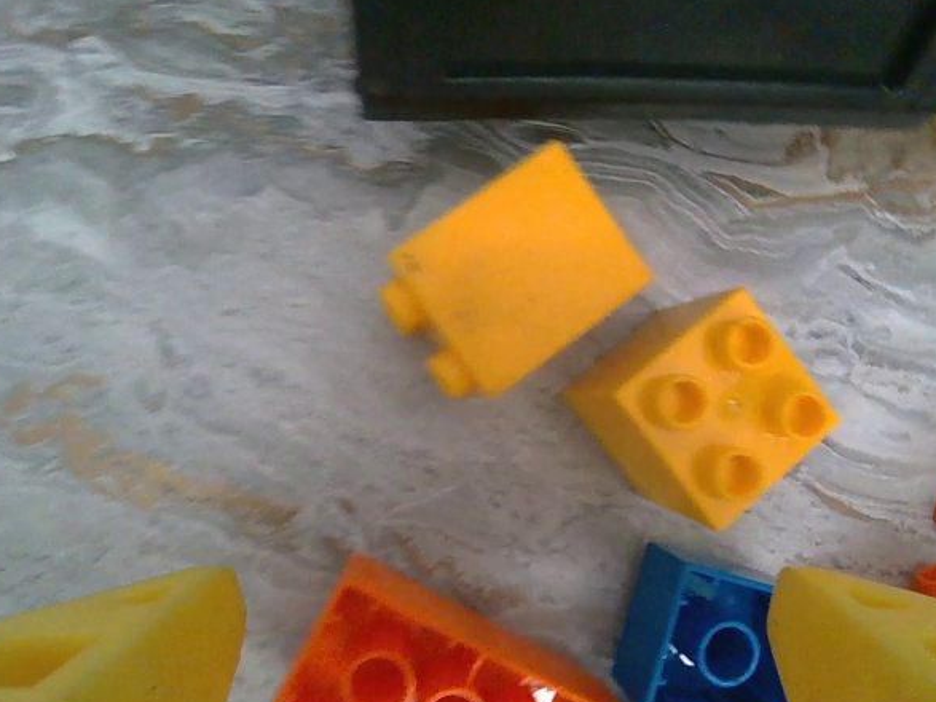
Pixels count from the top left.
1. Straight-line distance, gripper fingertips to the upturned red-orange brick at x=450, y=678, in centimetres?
Close to 3.9 centimetres.
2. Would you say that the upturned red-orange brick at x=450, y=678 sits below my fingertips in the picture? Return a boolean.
True.
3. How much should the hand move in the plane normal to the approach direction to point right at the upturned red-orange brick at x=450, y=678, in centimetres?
The in-plane displacement from the gripper axis to the upturned red-orange brick at x=450, y=678 amounts to 1.1 centimetres left and 3.5 centimetres down.
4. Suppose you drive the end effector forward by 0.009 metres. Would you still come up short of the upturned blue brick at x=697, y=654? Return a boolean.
true
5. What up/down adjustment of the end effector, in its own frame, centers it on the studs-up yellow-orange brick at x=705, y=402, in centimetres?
Move 2.1 centimetres up.
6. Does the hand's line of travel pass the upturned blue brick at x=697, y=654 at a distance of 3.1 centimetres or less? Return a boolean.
false
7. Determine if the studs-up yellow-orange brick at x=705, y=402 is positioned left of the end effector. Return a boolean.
false
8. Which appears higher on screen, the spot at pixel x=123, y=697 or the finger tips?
In the shot, the finger tips appear higher than the spot at pixel x=123, y=697.
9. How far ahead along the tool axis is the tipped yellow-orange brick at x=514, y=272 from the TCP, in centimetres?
Roughly 4.0 centimetres ahead of the tips.
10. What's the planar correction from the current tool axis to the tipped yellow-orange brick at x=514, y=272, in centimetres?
It's 0.1 centimetres right and 3.9 centimetres up in the gripper's frame.
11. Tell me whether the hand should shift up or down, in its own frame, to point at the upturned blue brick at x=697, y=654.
In the gripper frame, the vertical direction toward the upturned blue brick at x=697, y=654 is down.
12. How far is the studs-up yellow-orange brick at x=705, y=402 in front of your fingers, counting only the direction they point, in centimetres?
Approximately 2.5 centimetres.
